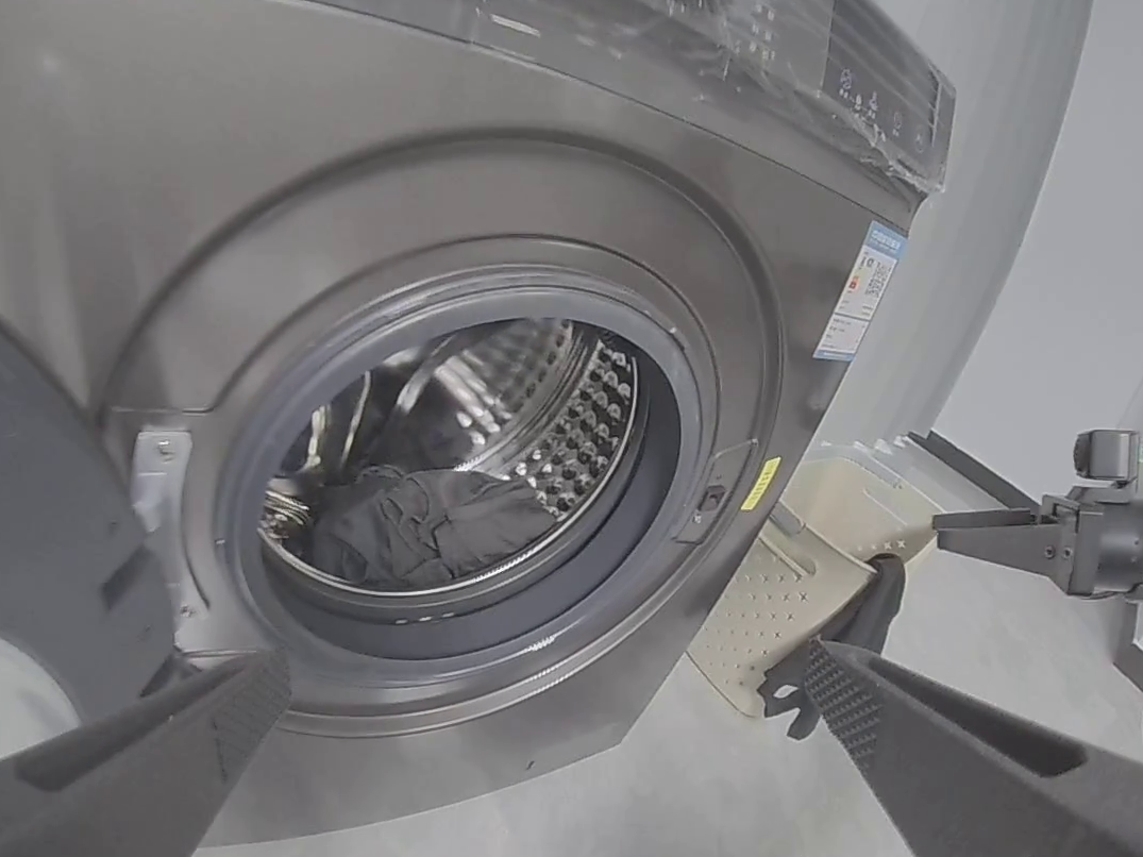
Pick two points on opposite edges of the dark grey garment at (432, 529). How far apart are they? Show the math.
Actual span ≈ 22.6 cm
Edge pixels: (312, 524), (543, 534)
Span in the image = √((543 − 312)² + (534 − 524)²) = 231 px
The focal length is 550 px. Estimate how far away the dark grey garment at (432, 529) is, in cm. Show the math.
Distance = focal length × actual span / span in the image = 550 × 22.6 / 231 = 53.8 cm
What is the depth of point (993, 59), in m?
1.19
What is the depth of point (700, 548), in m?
0.47
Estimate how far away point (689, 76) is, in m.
0.23
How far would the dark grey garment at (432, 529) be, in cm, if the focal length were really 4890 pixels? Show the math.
Distance = focal length × actual span / span in the image = 4890 × 22.6 / 231 = 478.4 cm
